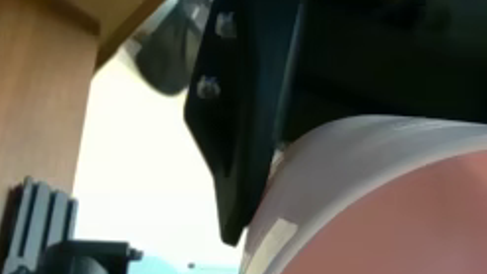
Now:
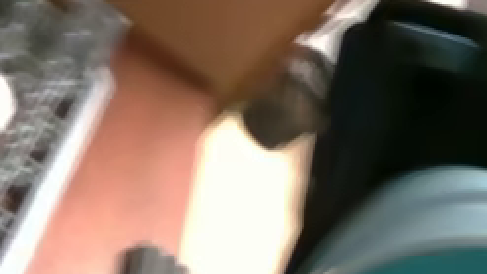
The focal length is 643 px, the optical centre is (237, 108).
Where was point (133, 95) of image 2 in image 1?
[9, 36]
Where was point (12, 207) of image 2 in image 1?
out of view
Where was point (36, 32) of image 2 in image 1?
out of view
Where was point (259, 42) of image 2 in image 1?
out of view
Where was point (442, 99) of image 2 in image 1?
moved
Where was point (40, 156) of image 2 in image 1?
out of view
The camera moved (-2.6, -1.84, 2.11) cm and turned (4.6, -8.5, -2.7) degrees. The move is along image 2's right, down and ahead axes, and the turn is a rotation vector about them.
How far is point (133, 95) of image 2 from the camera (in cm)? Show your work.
Match in image 1: (9, 36)
Lens distortion: small
Corrected for the turn = (9, 36) rotated by (-4.6, 8.5, 2.7) degrees = (115, 82)
Shift in x = 115 - 133 = -18 px
Pixels from centre = 115 - 237 = -122 px
Depth = (focal length × move right - pixels from centre × move ahead) / shift = (643 × (-2.6) - (-122) × 2.11) / (-18) = (-1671.8 - (-257.42)) / (-18) = -1414.38 / (-18) = 78.6 cm
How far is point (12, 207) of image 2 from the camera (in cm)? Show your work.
Match in image 1: out of view, so can't triangulate
Estimated depth ≈ 55.2 cm
